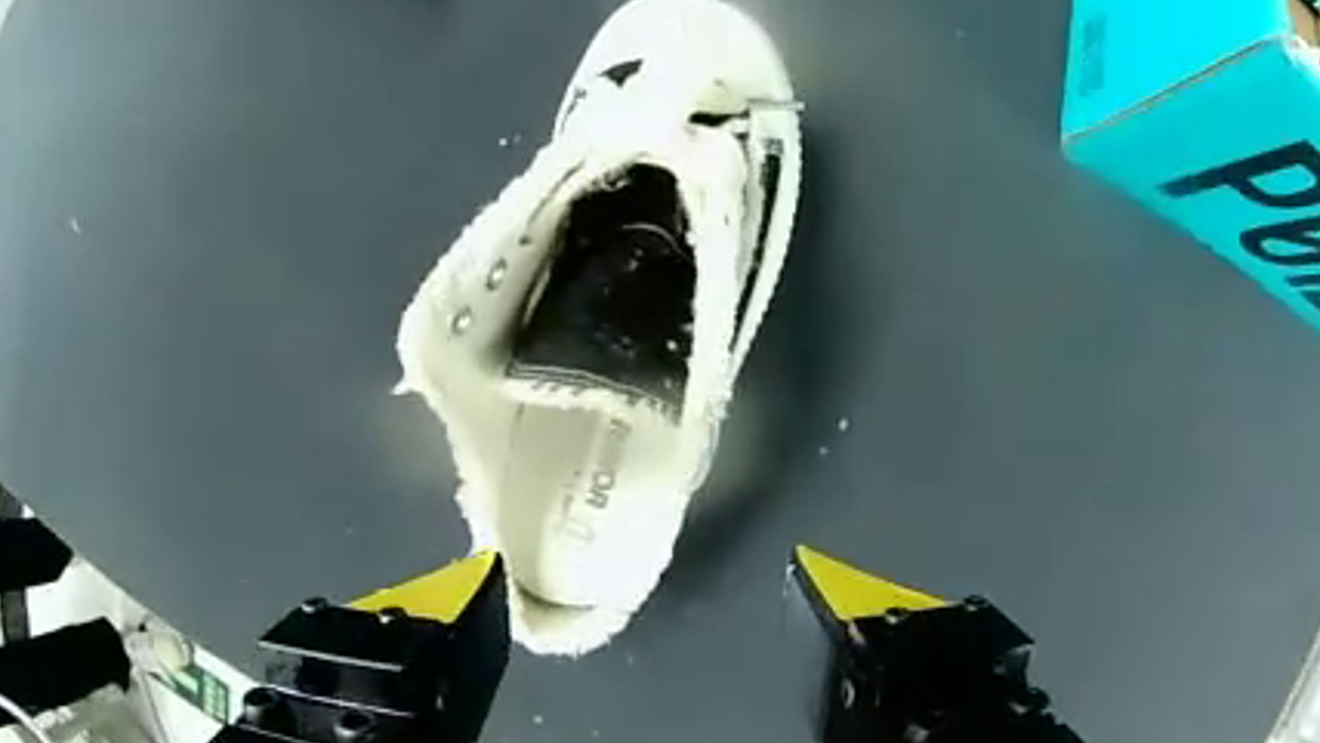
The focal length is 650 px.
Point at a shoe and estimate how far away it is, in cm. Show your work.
Position in the image: (575, 343)
Endpoints: (450, 246), (739, 370)
Span in pixels = sqrt((739 - 450)**2 + (370 - 246)**2) = 314 px
Real span ~ 8.8 cm
Distance from the camera = focal length * real span / span in pixels = 650 * 8.8 / 314 = 18.2 cm
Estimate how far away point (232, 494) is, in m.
0.277
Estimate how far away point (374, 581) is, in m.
0.274
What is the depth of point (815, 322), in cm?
27.0
